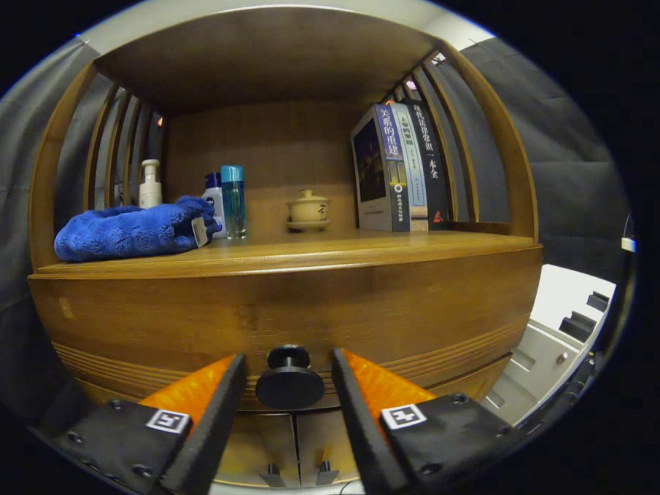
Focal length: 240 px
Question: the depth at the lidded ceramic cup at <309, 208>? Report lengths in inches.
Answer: 16.3 inches

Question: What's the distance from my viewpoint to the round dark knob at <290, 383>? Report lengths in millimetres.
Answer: 114 millimetres

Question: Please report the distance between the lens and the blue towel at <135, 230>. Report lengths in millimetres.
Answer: 153 millimetres

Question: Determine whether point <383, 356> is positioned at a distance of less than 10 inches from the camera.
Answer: yes

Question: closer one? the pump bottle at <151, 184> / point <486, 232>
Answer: point <486, 232>

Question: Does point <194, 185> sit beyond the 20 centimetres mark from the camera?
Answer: yes

